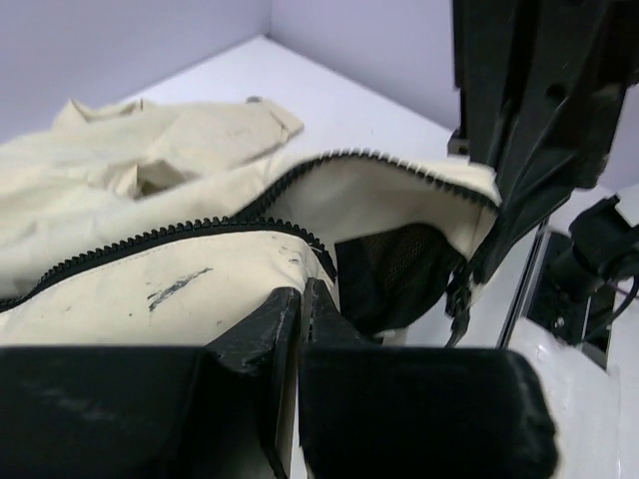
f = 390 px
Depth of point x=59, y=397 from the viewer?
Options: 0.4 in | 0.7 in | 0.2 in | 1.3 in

1.3 in

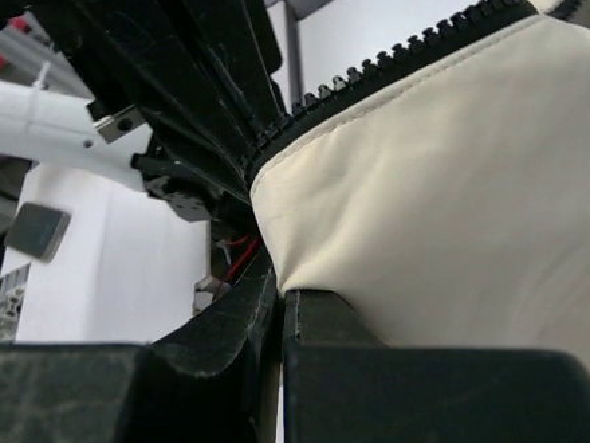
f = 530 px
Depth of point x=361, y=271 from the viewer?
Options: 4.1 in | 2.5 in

4.1 in

